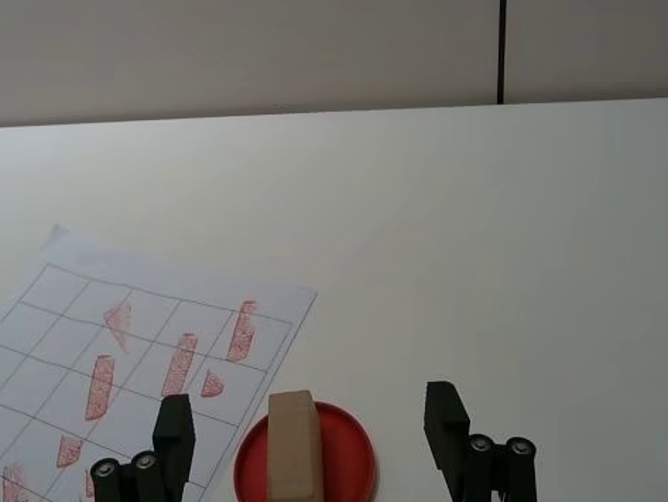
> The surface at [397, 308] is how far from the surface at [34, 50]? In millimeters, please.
around 401 mm
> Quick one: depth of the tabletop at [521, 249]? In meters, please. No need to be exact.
around 0.31 m
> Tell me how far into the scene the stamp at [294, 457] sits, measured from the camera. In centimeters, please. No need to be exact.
around 21 cm
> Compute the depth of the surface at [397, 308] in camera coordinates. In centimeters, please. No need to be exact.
around 30 cm
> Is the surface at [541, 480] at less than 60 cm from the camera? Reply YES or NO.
YES
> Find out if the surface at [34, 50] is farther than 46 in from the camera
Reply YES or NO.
NO
